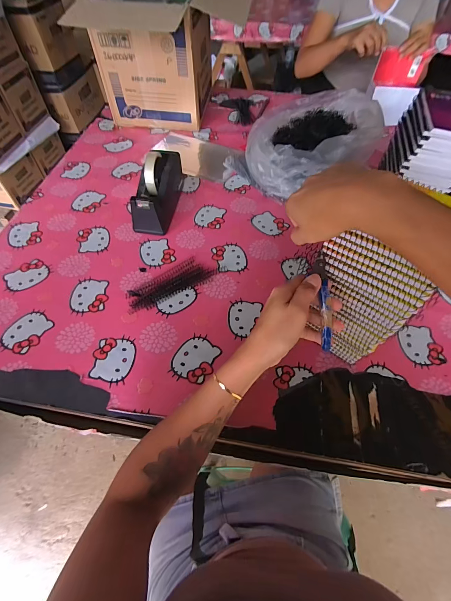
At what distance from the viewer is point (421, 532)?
1.11 meters

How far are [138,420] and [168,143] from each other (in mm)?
838

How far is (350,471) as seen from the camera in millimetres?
429

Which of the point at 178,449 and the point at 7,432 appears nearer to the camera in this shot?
the point at 178,449

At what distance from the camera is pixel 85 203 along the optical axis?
0.74 metres

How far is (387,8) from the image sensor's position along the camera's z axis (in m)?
0.99

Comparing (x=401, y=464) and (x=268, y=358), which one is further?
(x=401, y=464)

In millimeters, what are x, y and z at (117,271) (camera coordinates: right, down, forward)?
(-232, -62, 614)

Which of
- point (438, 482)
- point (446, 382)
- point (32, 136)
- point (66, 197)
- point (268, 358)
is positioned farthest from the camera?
point (32, 136)

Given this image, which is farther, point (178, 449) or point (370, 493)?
point (370, 493)

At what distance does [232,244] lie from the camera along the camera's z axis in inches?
26.23

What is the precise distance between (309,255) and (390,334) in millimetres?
155

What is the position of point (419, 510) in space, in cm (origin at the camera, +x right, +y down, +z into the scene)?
(77.1, 83.2, 113.8)

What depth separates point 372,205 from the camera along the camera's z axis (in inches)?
9.10

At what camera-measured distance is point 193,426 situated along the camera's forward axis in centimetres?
32.4

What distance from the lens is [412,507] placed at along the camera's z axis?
1.13 meters

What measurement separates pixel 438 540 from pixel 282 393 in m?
1.24

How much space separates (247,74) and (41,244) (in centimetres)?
201.4

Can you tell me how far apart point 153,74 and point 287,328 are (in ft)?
2.96

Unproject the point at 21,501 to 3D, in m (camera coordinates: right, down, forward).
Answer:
(-0.800, 0.788, 1.125)

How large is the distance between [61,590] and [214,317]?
0.40 m

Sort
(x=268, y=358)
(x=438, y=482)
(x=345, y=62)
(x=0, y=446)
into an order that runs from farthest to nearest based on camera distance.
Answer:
(x=0, y=446) → (x=345, y=62) → (x=438, y=482) → (x=268, y=358)

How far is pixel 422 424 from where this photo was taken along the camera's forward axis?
45.9 centimetres
